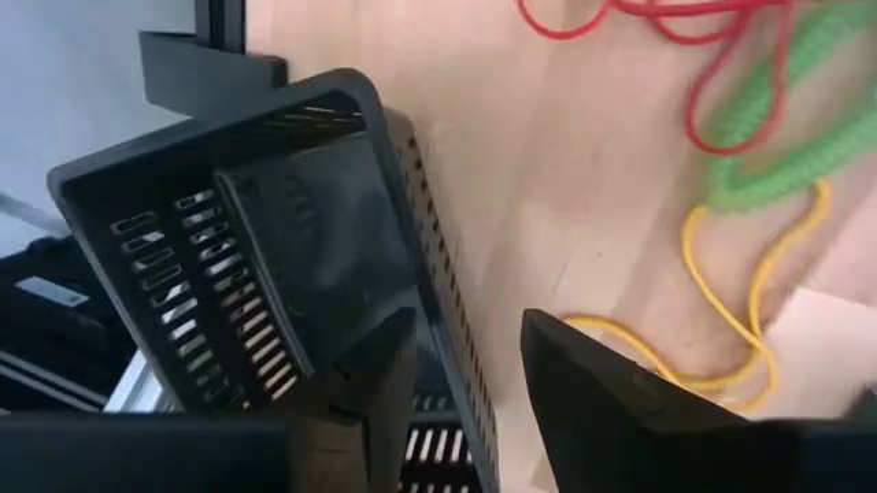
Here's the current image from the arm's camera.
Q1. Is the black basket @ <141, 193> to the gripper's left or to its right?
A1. Left

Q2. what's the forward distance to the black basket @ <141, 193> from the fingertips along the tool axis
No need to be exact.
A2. 0.06 meters

